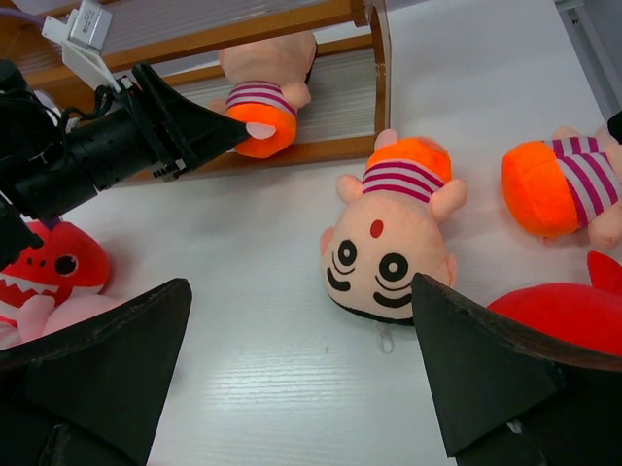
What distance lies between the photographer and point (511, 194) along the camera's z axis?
32.5 cm

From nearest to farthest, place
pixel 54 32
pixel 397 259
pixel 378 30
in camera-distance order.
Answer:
pixel 397 259 → pixel 54 32 → pixel 378 30

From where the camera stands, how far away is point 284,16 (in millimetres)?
339

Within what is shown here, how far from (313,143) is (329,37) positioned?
20.2cm

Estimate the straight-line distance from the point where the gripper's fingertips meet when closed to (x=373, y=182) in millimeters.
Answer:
215

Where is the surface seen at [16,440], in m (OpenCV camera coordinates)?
(-0.050, 0.034, 0.064)

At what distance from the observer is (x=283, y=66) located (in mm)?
418

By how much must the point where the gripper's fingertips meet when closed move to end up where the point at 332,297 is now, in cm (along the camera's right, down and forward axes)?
(2.2, 3.3, 17.6)

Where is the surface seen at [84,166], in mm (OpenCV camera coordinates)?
(-185, -56, 308)

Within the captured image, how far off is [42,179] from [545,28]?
0.539 metres

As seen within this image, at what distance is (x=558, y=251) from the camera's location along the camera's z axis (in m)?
0.335

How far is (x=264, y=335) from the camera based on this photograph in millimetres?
387

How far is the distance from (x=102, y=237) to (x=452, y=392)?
1.736 feet

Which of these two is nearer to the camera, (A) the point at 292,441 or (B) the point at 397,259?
(B) the point at 397,259

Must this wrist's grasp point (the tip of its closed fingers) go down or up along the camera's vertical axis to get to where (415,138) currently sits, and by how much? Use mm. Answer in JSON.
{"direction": "up", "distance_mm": 108}

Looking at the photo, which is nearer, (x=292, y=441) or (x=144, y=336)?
(x=144, y=336)

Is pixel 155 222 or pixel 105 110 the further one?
pixel 155 222

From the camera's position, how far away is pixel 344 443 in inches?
12.73

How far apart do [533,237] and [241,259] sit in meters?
0.296

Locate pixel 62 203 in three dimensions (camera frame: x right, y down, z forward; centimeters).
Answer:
(-20.6, -2.7, 31.2)

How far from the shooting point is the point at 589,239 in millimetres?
331

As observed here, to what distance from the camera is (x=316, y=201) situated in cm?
43.8

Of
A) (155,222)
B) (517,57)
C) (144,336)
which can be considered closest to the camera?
(144,336)

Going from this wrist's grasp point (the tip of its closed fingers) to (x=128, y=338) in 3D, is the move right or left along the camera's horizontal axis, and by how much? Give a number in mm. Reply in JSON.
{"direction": "left", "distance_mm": 43}

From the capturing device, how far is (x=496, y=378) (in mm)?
81

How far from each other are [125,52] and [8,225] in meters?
0.218

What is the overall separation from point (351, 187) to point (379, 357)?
157mm
